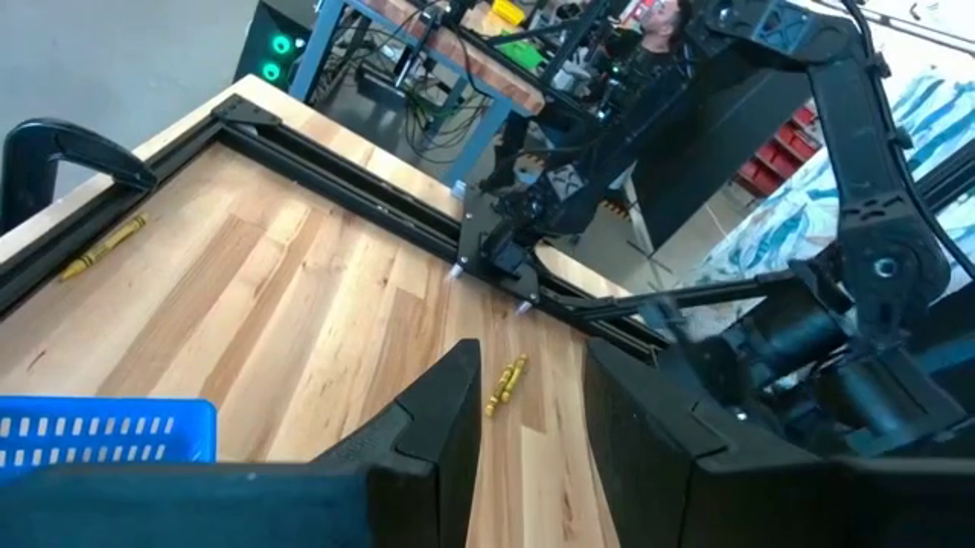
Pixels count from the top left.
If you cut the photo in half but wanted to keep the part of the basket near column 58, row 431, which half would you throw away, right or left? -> right
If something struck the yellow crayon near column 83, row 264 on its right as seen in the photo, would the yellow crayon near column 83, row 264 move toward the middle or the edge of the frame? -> the edge
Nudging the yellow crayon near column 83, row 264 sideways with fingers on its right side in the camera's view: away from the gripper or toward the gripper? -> away from the gripper
